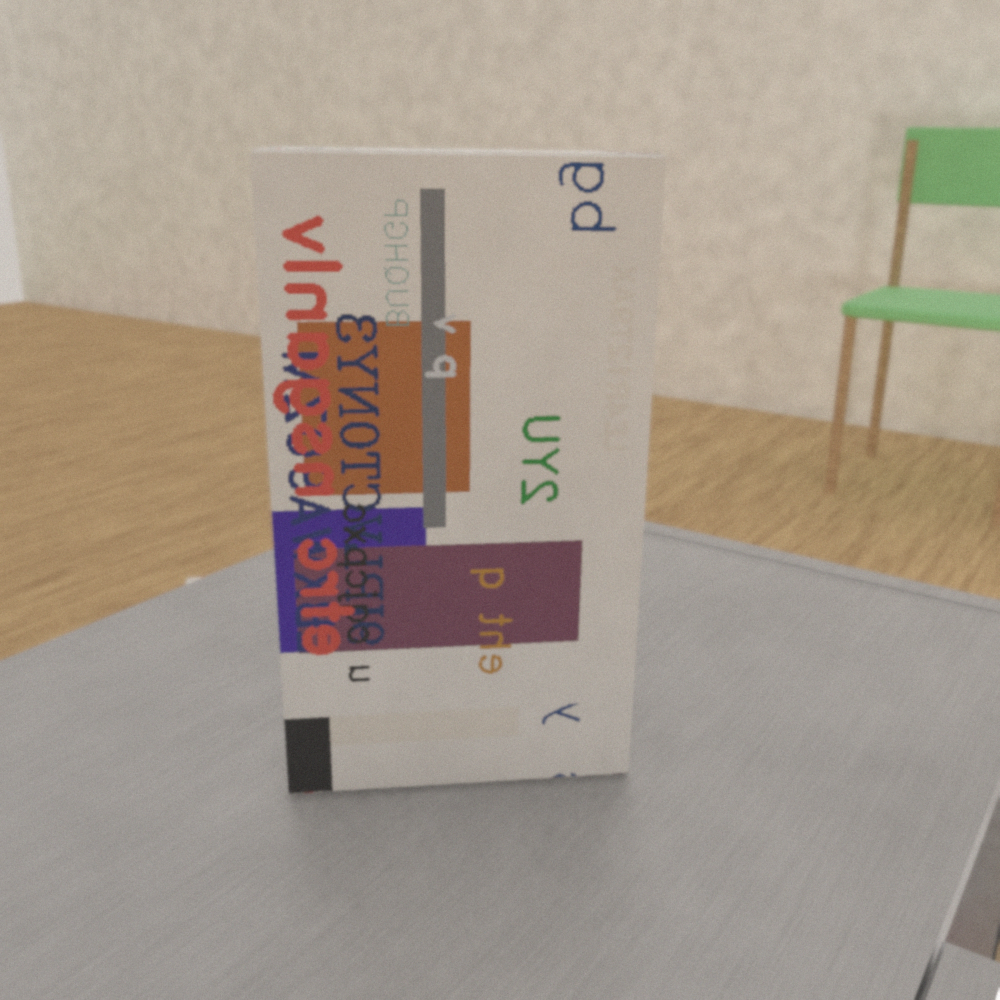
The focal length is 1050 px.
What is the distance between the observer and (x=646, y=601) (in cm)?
40.0

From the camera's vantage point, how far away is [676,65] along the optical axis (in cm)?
320.6

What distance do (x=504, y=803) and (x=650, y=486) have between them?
2.352 meters

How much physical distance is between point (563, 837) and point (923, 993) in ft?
0.285

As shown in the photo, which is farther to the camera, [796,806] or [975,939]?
[975,939]

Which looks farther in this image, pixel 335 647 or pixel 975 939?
pixel 975 939

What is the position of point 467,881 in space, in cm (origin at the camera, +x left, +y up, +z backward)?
(0.8, -9.0, -24.7)

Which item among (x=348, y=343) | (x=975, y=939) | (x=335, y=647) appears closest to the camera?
(x=348, y=343)

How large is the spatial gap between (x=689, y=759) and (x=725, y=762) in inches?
0.40

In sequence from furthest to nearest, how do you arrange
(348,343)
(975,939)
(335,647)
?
(975,939) → (335,647) → (348,343)

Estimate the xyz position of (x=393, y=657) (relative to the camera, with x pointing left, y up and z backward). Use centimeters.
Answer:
(2.7, -4.0, -26.9)

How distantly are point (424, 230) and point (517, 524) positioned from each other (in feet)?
0.245

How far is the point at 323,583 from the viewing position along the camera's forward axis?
0.853 ft

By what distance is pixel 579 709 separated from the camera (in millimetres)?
281

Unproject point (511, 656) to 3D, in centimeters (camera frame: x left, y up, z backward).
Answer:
(-0.3, -4.1, -27.3)

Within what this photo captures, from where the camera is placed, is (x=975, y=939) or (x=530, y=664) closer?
(x=530, y=664)

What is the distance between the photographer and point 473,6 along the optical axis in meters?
3.526

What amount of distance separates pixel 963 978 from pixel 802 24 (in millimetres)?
3209

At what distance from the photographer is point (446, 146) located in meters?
3.729

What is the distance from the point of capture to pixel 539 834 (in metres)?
0.264

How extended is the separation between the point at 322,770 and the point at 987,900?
0.301 meters

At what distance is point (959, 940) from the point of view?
43.8cm

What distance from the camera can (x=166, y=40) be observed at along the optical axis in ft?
14.200
